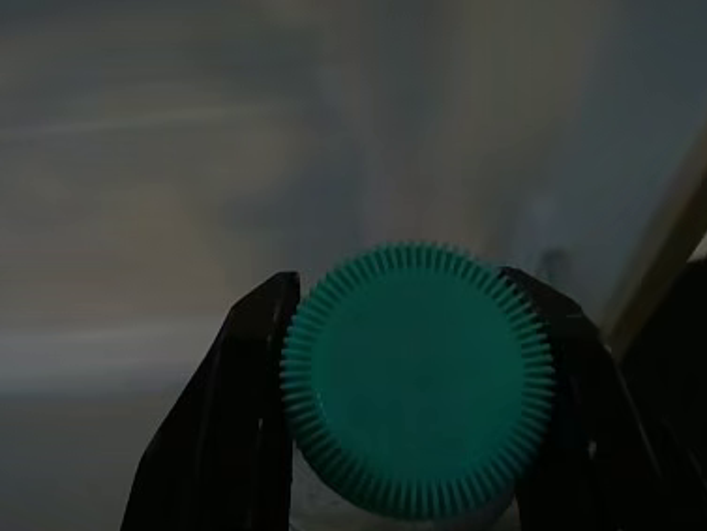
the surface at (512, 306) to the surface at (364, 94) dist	0.166 m
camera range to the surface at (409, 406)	0.079 m
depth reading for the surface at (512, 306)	0.083 m
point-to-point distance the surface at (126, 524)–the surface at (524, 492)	0.044 m
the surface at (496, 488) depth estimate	0.077 m
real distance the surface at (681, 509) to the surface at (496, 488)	0.017 m
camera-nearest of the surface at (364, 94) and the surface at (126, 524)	the surface at (126, 524)
